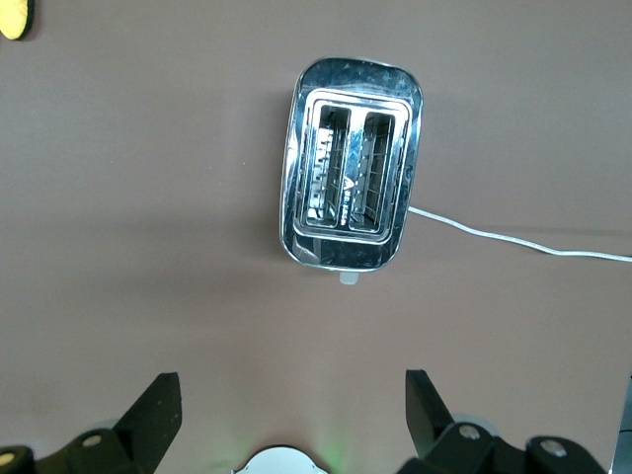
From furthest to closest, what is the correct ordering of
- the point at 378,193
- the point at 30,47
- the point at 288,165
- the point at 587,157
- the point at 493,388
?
the point at 493,388 → the point at 587,157 → the point at 30,47 → the point at 378,193 → the point at 288,165

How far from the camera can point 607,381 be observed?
735mm

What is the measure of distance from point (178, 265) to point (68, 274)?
184 mm

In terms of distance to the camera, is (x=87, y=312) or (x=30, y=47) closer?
(x=30, y=47)

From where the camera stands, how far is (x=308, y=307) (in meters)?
0.674

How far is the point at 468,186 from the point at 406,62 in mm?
225

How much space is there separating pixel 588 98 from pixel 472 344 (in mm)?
463

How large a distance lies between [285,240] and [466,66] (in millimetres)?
414

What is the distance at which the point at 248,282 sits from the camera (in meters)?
0.660

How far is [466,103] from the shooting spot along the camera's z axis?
61.6cm

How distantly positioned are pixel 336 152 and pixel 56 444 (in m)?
0.740

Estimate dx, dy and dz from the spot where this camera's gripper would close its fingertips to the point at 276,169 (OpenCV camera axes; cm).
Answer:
(-5.8, -17.2, 45.9)

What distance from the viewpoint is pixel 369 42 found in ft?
1.938

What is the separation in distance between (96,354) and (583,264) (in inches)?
34.84

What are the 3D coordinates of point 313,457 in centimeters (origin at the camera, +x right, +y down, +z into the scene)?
(-0.9, 42.6, 73.7)

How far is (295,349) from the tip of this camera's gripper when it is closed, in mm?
544

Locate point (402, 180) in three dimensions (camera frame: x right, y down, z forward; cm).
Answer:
(10.1, -7.0, 45.9)

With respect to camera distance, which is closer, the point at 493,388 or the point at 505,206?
the point at 505,206

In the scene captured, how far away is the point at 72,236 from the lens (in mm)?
626

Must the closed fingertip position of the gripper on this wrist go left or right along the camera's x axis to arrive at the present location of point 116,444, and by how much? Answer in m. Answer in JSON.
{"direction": "left", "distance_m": 0.044}

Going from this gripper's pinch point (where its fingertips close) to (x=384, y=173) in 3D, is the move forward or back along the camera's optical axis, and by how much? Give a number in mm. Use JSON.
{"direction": "forward", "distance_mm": 310}

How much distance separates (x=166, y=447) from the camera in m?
0.133

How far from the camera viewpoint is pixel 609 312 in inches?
27.75

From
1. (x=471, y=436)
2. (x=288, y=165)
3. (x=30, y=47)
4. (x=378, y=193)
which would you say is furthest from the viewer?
(x=30, y=47)

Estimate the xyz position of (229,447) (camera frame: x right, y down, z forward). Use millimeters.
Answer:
(-169, 399, 723)

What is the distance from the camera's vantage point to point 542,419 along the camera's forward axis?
74.5cm

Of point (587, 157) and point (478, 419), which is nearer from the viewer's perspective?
point (587, 157)
